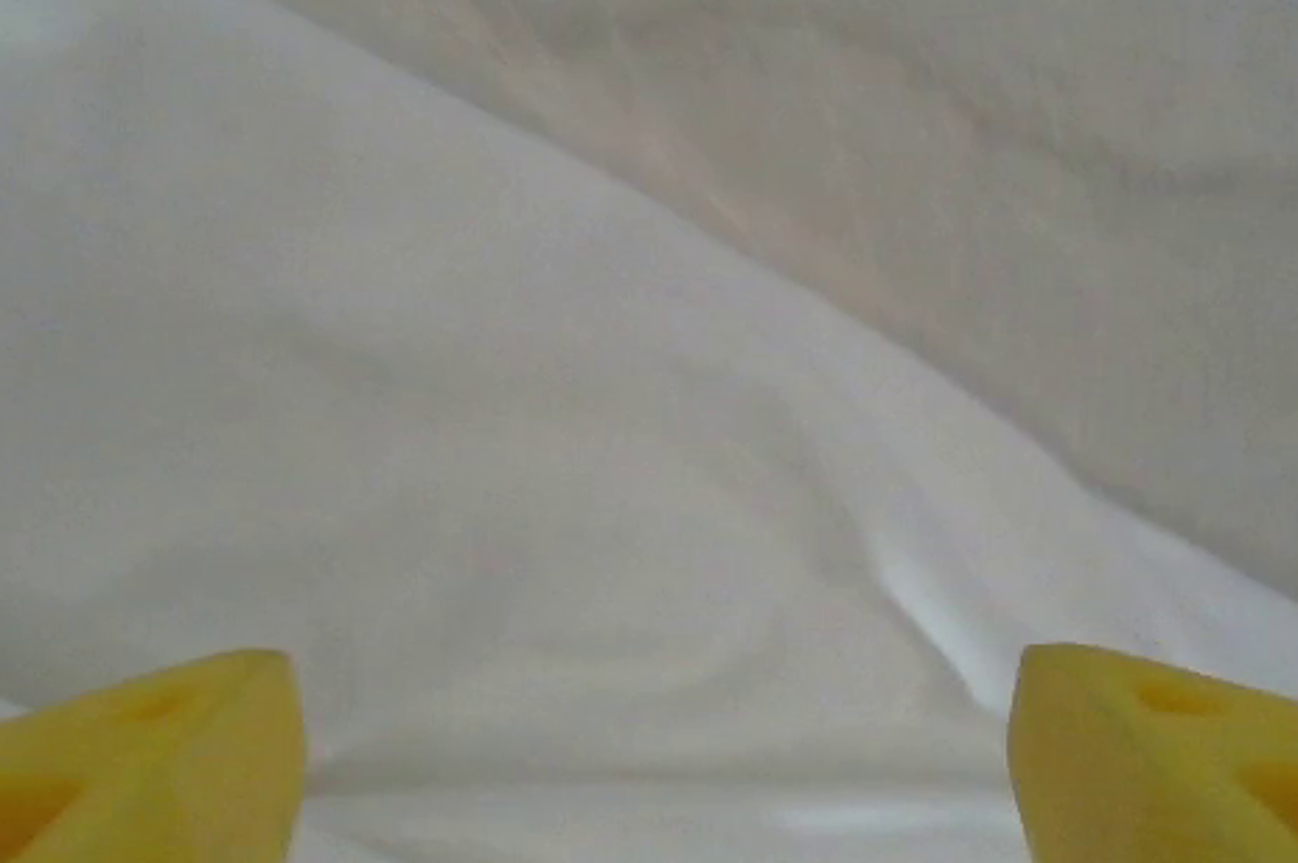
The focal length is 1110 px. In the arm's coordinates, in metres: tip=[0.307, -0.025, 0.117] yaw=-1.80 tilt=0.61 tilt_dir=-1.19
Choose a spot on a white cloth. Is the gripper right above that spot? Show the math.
White cloth: at (222, 340)
Going straight down, the gripper lands at: (346, 447)
Error right in the picture ~ -0.018 m
Error up in the picture ~ 0.019 m
Picture right, in the arm's axes = (cos(yaw), sin(yaw)) = (cos(-1.80), sin(-1.80)) = (-0.227, -0.974)
Picture up, in the arm's axes = (-sin(yaw), cos(yaw)) = (0.974, -0.227)
Move = error right * picture right + error up * picture up = -0.018 * (-0.227, -0.974) + 0.019 * (0.974, -0.227) = (0.023, 0.013) m
New position = tip + move = (0.307, -0.025) + (0.023, 0.013) = (0.330, -0.012) m
Length of the move = sqrt(0.023**2 + 0.013**2) = 0.026 m
Lined up (within 0.02 m)? 0.026 >= 0.02, so no
